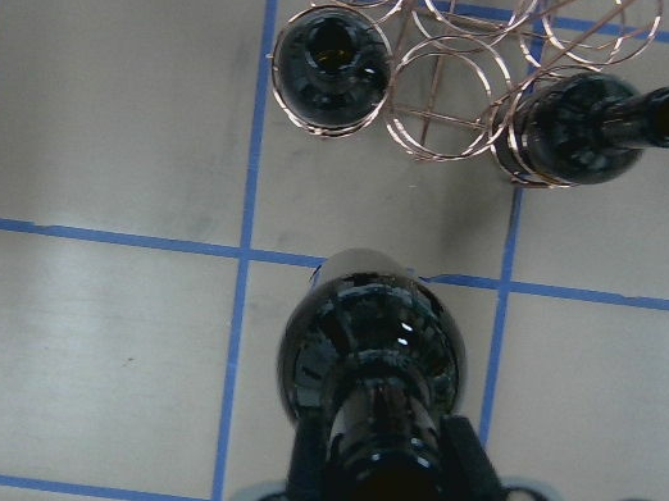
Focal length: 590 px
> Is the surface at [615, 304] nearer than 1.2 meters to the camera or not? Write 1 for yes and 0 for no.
1
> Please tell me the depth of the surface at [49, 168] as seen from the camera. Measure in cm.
approx. 52.8 centimeters
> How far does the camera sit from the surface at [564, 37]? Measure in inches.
approx. 20.1 inches
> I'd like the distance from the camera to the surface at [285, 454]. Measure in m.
approx. 0.555 meters
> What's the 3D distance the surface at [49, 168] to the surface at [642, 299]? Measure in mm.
approx. 548 millimeters
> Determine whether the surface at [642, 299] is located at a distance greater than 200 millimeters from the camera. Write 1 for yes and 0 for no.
1
